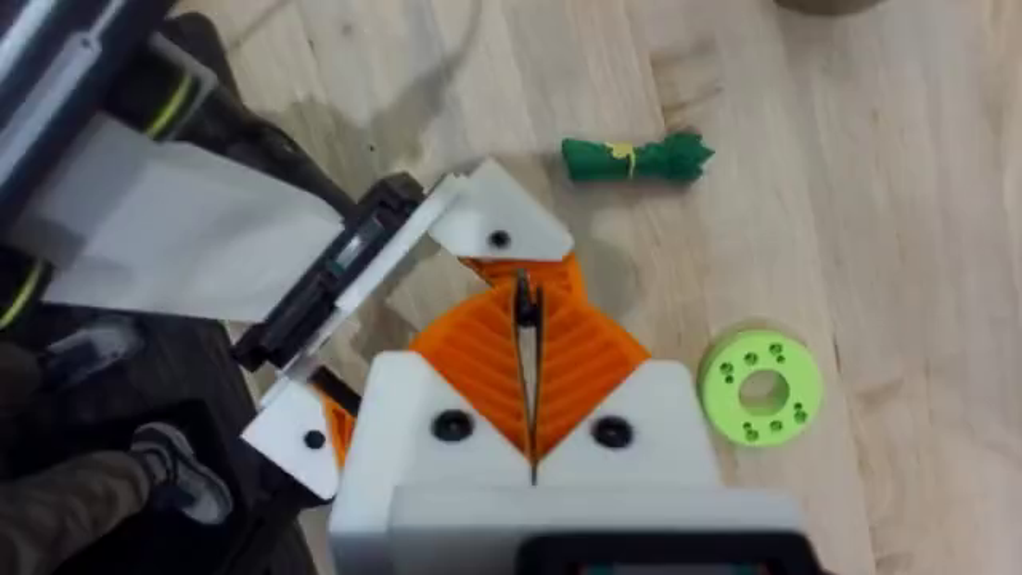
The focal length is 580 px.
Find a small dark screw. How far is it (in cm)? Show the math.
Location: (452, 424)
Endpoints: (431, 425), (473, 425)
Size in the image = 473 − 431 = 42 px
True size ≈ 1.0 cm
Depth = focal length × true size / size in the image = 580 × 1.0 / 42 = 13.8 cm
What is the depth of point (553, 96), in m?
0.42
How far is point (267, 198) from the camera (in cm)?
20.1
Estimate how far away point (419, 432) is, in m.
0.14
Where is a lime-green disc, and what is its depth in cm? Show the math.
Location: (760, 384)
Endpoints: (760, 329), (760, 446)
Size in the image = 446 − 329 = 117 px
True size ≈ 9.0 cm
Depth = focal length × true size / size in the image = 580 × 9.0 / 117 = 44.6 cm
